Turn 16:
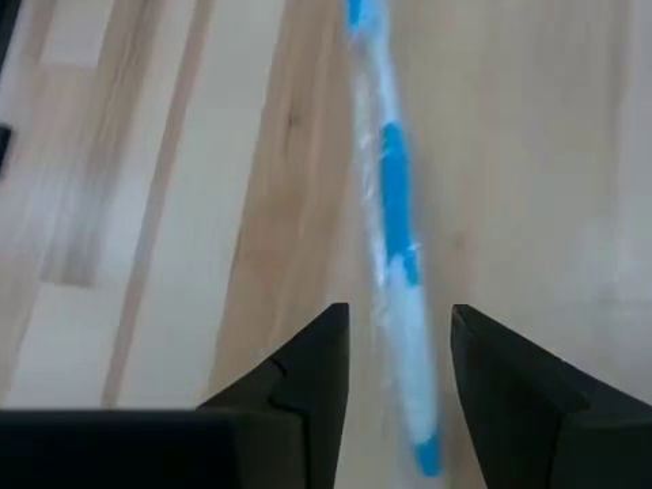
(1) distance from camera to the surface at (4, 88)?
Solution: Depth: 22.3 centimetres.
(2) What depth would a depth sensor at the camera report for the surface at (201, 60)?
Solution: About 19.5 centimetres from the camera.
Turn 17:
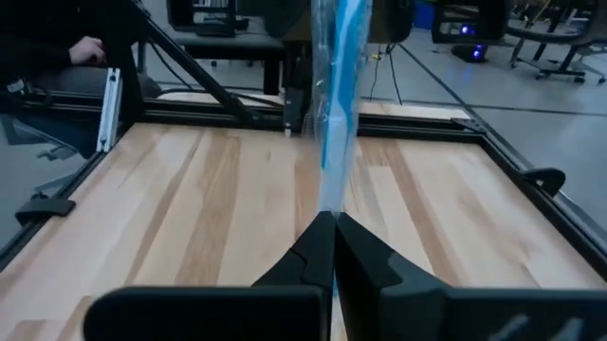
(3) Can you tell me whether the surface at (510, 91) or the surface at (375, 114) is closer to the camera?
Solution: The surface at (375, 114) is closest.
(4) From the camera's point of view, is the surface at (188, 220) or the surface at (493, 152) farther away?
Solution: The surface at (493, 152) sits farther back.
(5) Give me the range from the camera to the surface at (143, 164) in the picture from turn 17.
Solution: It's 50.7 centimetres away.
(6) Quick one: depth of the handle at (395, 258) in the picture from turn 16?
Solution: The camera is 14.9 centimetres from the handle at (395, 258) in the picture from turn 16.
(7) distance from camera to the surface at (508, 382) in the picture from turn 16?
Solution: I'd estimate 6.9 centimetres.
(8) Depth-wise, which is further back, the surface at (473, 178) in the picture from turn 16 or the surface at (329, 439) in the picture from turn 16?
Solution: The surface at (473, 178) in the picture from turn 16 is farther.
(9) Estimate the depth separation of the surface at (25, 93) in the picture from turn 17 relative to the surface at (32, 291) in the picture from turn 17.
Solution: Close to 28.1 centimetres.
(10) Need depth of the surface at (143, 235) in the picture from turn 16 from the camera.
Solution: About 18.6 centimetres from the camera.
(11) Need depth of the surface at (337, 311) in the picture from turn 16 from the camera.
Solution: Approximately 10.0 centimetres.
